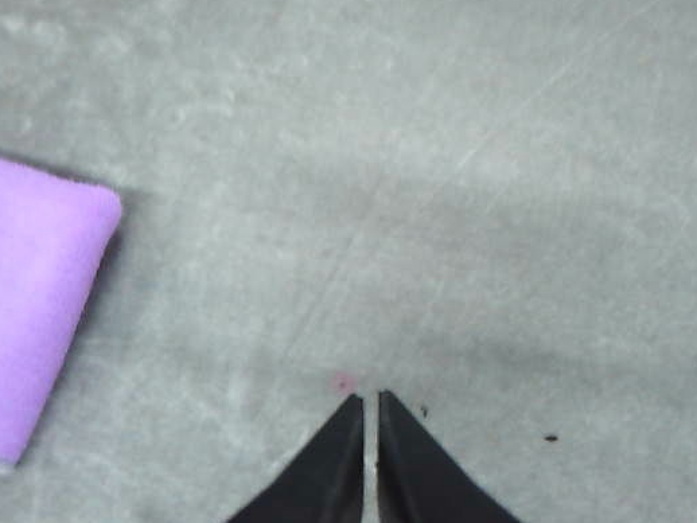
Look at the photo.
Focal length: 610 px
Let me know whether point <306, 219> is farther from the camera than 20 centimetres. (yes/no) Yes.
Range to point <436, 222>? That's 29.3 centimetres.
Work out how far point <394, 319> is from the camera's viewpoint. Point <394, 319> sits about 27.7 centimetres away.
